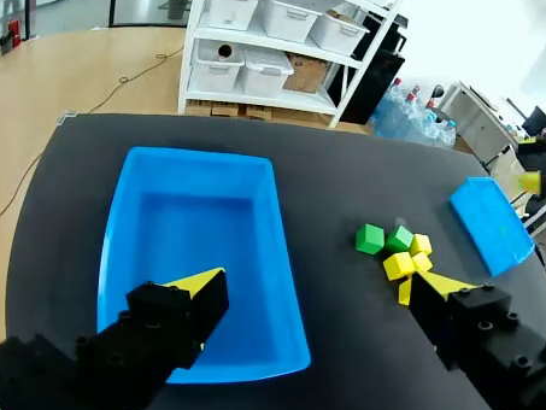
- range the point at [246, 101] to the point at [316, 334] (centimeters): 148
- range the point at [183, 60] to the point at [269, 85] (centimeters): 55
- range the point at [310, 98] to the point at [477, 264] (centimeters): 156
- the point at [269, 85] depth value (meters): 1.44
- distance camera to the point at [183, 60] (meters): 1.19
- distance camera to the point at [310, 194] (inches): 15
